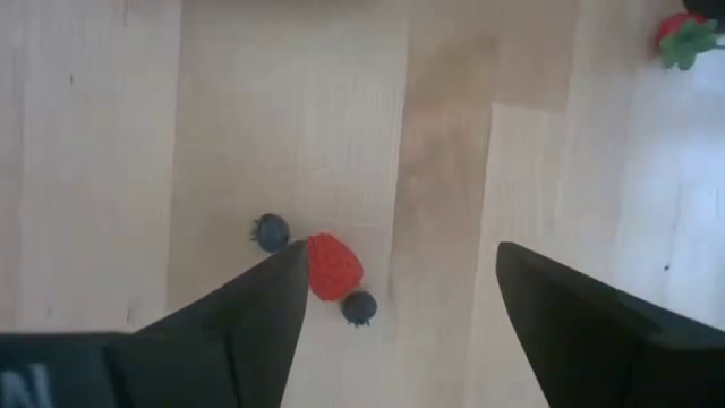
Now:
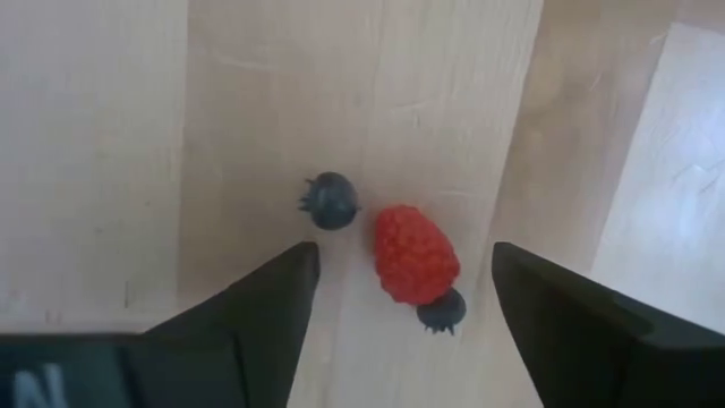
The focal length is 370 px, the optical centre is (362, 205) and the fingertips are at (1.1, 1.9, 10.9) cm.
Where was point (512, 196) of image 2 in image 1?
[404, 224]
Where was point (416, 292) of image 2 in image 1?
[335, 294]
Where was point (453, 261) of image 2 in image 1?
[361, 271]
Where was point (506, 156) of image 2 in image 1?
[395, 197]
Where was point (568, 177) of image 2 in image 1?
[443, 207]
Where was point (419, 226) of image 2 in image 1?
[335, 247]
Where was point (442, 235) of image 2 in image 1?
[352, 253]
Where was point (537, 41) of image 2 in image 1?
[404, 118]
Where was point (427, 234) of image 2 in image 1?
[341, 252]
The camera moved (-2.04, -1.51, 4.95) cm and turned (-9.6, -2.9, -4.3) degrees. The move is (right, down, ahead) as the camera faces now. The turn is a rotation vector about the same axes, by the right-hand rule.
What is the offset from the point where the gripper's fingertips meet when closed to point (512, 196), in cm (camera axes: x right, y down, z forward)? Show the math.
In image 1: (404, 224)
Lens distortion: small
With the camera's turn undone = (404, 224) rotated by (9.6, 2.9, 4.3) degrees = (424, 166)
Parallax in x = 424 - 512 = -88 px
Pixels from centre = 424 - 362 = 62 px
Depth = (focal length × move right - pixels from centre × move ahead) / parallax = (370 × (-2.04) - 62 × 4.95) / (-88) = (-754.8 - 306.9) / (-88) = -1061.7 / (-88) = 12.1 cm
Right of the camera = (x - centre x) × depth / focal length = (512 - 362) × 12.1 / 370 = 4.9 cm
Down from the camera = (y - centre y) × depth / focal length = (196 - 205) × 12.1 / 370 = -0.3 cm
From the fingertips = (right, down, depth) - fingertips = (4.9, -0.3, 12.1) - (1.1, 1.9, 10.9) = (3.8, -2.2, 1.2) cm
Between the fingers? no
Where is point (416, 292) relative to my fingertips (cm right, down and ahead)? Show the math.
In image 1: (335, 294)
Lens distortion: small
With the camera's turn undone = (335, 294) rotated by (9.6, 2.9, 4.3) degrees = (350, 229)
Parallax in x = 350 - 416 = -66 px
Pixels from centre = 350 - 362 = -12 px
Depth = (focal length × move right - pixels from centre × move ahead) / parallax = (370 × (-2.04) - (-12) × 4.95) / (-66) = (-754.8 - (-59.4)) / (-66) = -695.4 / (-66) = 10.5 cm
Right of the camera = (x - centre x) × depth / focal length = (416 - 362) × 10.5 / 370 = 1.5 cm
Down from the camera = (y - centre y) × depth / focal length = (292 - 205) × 10.5 / 370 = 2.5 cm
From the fingertips = (right, down, depth) - fingertips = (1.5, 2.5, 10.5) - (1.1, 1.9, 10.9) = (0.4, 0.6, -0.4) cm
Between the fingers? yes
